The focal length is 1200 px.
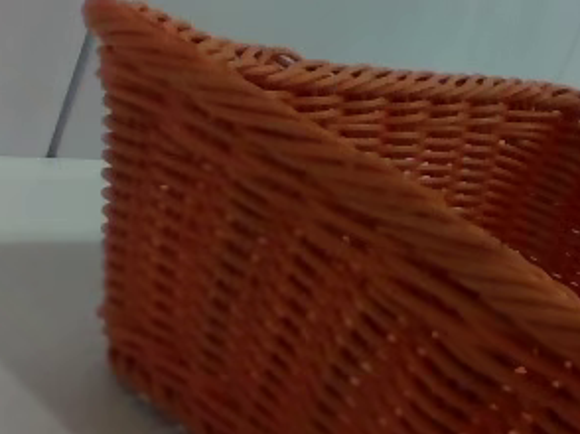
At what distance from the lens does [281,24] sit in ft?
1.957

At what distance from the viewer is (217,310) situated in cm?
34.3

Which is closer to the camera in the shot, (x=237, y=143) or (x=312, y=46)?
(x=237, y=143)

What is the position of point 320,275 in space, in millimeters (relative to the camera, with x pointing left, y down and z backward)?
(-8, 15, -307)

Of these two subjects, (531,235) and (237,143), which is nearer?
(237,143)

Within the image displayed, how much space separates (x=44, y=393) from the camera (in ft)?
1.231

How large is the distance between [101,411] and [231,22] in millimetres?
251

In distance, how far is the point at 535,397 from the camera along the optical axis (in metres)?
0.270

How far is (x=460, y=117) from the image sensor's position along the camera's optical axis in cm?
49.9

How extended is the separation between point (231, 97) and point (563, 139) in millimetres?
261

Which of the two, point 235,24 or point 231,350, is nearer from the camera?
point 231,350

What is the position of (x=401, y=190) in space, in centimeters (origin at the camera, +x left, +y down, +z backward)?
(-2.6, -0.6, -28.2)

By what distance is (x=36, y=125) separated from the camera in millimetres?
543

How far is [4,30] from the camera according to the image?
1.625ft

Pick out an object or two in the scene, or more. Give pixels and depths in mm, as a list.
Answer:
- basket (464, 338): 279 mm

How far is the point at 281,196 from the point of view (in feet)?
1.010

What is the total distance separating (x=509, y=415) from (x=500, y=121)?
0.257m

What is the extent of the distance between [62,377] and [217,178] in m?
0.104
